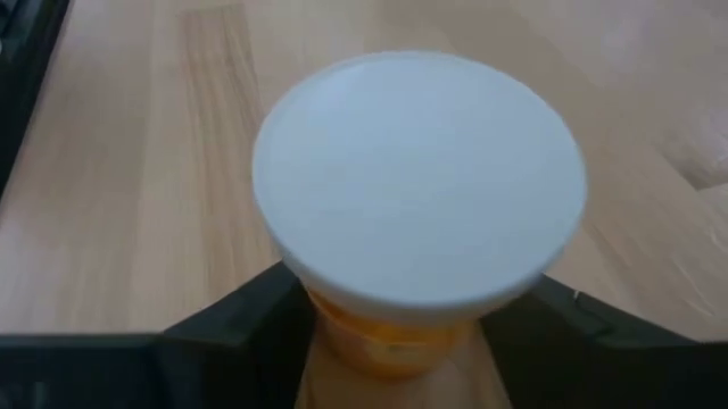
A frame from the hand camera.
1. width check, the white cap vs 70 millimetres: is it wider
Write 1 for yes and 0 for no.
0
